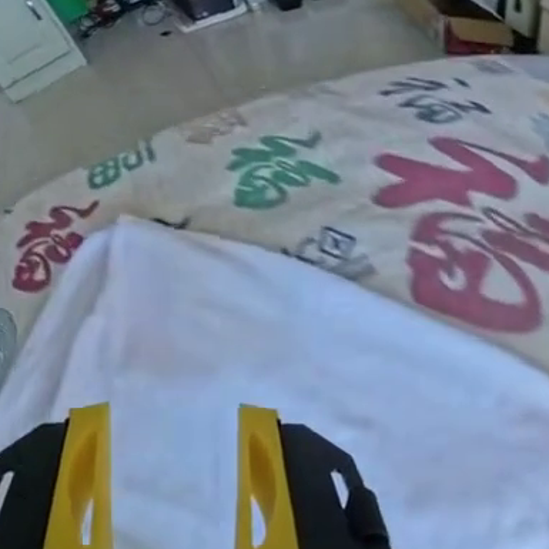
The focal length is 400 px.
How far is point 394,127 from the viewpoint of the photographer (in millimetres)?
419

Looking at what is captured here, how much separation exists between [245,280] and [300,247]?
53 mm

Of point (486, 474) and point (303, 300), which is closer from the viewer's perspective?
point (486, 474)

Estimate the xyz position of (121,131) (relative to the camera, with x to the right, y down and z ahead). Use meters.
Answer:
(-0.474, -0.503, 1.286)

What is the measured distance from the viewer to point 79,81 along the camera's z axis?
158.2cm

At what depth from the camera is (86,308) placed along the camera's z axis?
1.094ft

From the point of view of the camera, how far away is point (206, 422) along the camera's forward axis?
0.855 ft

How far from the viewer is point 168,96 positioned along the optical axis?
1352 millimetres

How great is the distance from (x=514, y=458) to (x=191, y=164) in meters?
0.39

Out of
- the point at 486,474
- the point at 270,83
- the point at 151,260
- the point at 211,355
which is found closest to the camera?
the point at 486,474

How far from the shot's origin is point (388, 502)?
223 millimetres

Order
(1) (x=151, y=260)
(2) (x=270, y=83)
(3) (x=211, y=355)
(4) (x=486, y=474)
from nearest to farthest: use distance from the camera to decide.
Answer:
(4) (x=486, y=474) → (3) (x=211, y=355) → (1) (x=151, y=260) → (2) (x=270, y=83)

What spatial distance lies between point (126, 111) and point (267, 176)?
46.35 inches

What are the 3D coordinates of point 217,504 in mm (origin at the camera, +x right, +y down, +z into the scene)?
(-33, 147, 228)

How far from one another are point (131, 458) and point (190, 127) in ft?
1.25

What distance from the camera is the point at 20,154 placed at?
4.487ft

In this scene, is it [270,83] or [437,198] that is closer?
[437,198]

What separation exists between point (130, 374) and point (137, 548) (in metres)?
0.13

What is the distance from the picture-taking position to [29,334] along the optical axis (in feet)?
1.10

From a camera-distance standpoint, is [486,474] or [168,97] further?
[168,97]

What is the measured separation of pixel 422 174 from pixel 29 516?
0.40 m

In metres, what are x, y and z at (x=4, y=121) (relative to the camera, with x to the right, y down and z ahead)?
(-1.150, -0.802, 1.573)

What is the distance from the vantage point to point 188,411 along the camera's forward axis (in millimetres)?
266
